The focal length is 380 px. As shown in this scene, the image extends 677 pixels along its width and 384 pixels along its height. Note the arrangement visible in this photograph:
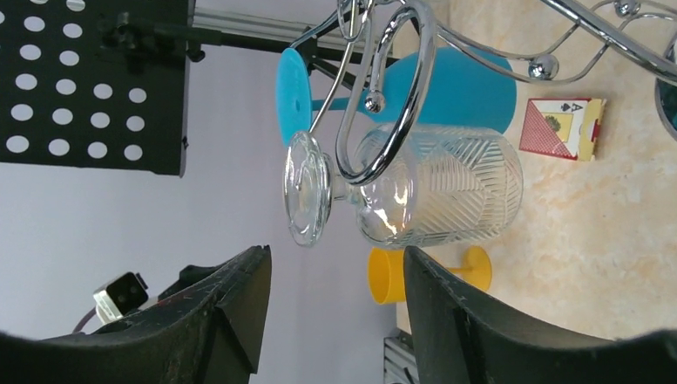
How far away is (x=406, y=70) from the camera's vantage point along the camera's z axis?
0.911 ft

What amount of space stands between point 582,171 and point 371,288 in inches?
12.35

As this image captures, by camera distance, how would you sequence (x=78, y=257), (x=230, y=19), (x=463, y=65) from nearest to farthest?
(x=463, y=65) < (x=78, y=257) < (x=230, y=19)

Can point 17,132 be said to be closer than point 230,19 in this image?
Yes

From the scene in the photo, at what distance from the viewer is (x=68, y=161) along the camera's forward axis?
490 mm

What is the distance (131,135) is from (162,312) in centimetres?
52.0

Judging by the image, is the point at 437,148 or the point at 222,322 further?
the point at 437,148

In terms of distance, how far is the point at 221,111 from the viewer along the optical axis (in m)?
0.84

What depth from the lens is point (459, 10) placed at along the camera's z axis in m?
0.66

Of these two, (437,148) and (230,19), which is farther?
(230,19)

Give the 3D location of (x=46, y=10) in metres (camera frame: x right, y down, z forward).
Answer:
(-0.402, -0.250, 0.524)

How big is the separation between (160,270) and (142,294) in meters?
0.36

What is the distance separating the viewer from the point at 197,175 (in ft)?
2.66

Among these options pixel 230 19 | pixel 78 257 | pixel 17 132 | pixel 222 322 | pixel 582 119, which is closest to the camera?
pixel 222 322

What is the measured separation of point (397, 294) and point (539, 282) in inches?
7.03

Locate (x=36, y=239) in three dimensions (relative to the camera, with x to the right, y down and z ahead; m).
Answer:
(-0.578, 0.091, 0.719)

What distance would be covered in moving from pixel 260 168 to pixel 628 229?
67.8 cm

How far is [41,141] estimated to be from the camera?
1.589 feet

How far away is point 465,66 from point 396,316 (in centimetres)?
74.8

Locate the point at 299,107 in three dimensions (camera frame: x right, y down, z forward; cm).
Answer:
(-2.7, -5.8, 26.0)

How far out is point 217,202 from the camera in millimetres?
818

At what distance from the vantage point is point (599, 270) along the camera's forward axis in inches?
15.19

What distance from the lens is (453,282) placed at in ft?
0.34
